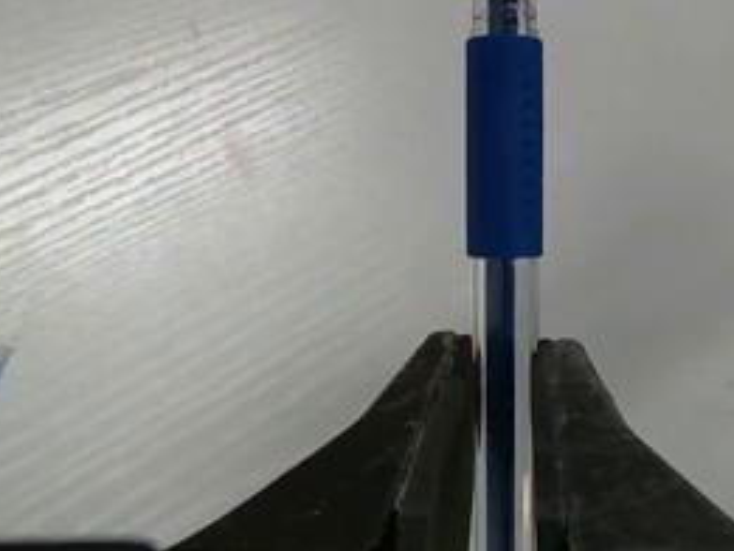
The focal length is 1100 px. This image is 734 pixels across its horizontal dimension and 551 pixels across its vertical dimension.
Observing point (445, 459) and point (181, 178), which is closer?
point (445, 459)

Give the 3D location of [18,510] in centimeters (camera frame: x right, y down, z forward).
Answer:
(-7.8, 5.3, 26.9)

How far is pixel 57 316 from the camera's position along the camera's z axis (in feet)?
0.932

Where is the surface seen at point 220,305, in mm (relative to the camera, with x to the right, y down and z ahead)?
(-37, 7, 298)

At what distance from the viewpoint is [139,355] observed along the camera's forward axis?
287mm

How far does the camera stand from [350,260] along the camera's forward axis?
1.026 ft

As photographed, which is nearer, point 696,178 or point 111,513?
point 111,513

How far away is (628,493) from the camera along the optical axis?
3.47 inches

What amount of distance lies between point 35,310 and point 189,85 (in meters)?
0.075

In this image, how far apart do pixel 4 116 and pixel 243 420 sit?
0.098 m

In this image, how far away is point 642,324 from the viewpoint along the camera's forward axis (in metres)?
0.337

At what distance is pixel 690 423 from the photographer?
0.333 meters

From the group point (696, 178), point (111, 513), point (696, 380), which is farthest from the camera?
point (696, 178)

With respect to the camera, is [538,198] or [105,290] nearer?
[538,198]

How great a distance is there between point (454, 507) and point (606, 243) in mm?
252

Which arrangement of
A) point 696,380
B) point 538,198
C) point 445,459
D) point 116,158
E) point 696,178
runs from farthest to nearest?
point 696,178
point 696,380
point 116,158
point 538,198
point 445,459

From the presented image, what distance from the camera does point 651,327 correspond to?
33.8cm

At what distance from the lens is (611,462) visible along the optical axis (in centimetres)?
9.5

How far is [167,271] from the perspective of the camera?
0.296 metres

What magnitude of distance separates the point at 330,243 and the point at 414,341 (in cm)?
3.6

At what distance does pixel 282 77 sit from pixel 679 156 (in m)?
0.136

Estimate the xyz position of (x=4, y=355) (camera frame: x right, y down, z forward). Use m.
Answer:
(-0.084, 0.019, 0.277)

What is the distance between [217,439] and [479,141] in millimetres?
168
